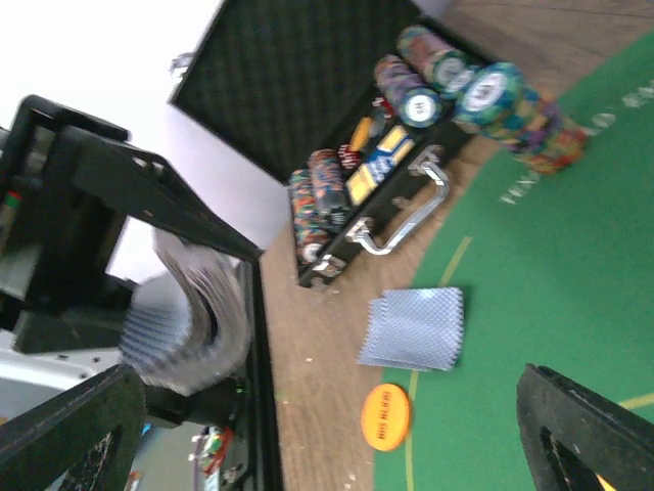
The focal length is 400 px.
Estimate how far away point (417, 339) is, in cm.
30.9
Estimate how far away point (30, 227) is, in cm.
15.0
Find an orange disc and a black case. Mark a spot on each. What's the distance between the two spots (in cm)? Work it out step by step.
Orange disc: at (386, 408), depth ≈ 30.7 cm
Black case: at (278, 82), depth ≈ 54.1 cm
Gap in the image plane ≈ 36.5 cm
Depth gap = 54.1 − 30.7 = 23.4 cm
Total distance = √(gap in the image plane² + depth gap²) = √(36.5² + 23.4²) = 43.4 cm
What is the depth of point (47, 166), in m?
0.150
